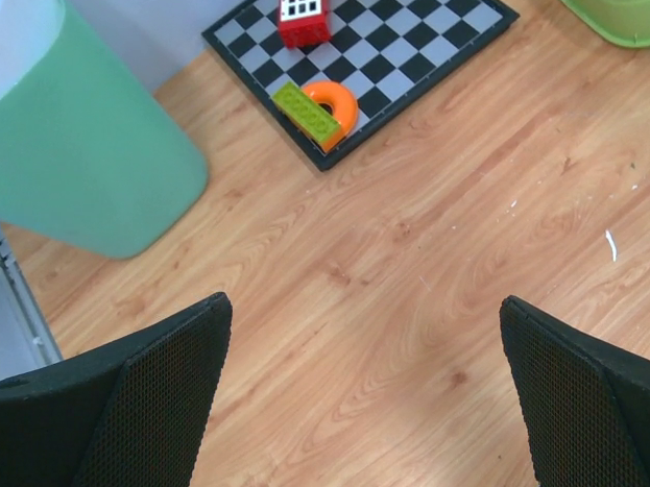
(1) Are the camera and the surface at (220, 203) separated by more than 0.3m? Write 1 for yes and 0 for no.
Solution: 1
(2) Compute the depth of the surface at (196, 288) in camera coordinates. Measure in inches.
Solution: Around 22.0in
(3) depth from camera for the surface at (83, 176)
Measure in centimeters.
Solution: Around 45.6cm
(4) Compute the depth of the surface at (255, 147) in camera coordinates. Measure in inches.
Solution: Around 23.8in
